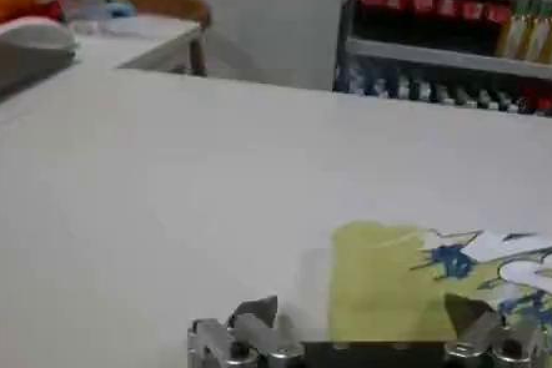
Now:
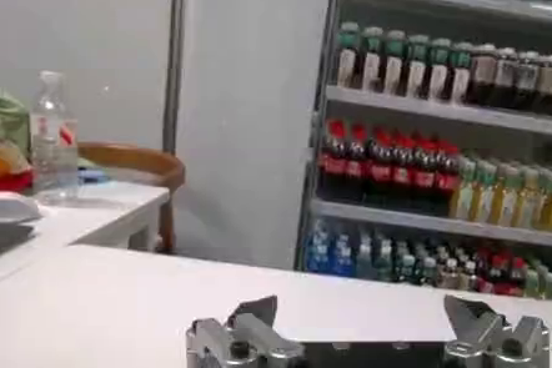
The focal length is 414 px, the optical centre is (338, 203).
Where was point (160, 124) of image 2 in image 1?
out of view
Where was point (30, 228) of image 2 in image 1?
[72, 54]
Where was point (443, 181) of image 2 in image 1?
[493, 13]
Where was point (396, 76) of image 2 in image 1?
out of view
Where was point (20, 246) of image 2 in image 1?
[65, 71]
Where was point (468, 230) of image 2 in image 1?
[516, 69]
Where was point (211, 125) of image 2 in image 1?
out of view
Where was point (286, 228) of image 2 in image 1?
[319, 77]
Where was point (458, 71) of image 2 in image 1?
out of view
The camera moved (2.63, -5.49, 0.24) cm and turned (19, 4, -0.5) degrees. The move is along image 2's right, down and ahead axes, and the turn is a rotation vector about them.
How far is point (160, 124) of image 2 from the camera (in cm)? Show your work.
In image 1: out of view, so can't triangulate
Depth ≈ 180.6 cm
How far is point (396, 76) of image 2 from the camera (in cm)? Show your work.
In image 1: out of view, so can't triangulate
Depth ≈ 126.5 cm
